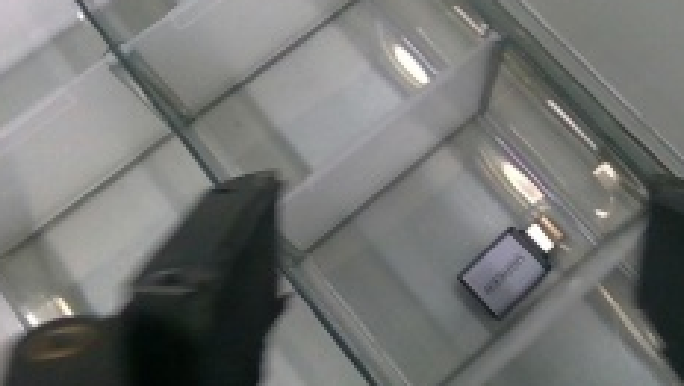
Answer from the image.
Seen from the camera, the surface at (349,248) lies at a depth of 16 cm.
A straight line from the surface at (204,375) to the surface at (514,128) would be 12 cm long.
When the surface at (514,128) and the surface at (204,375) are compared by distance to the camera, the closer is the surface at (204,375).
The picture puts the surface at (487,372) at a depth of 15 cm.
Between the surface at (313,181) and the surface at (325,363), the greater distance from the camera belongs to the surface at (325,363).
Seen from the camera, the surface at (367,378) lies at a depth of 15 cm.
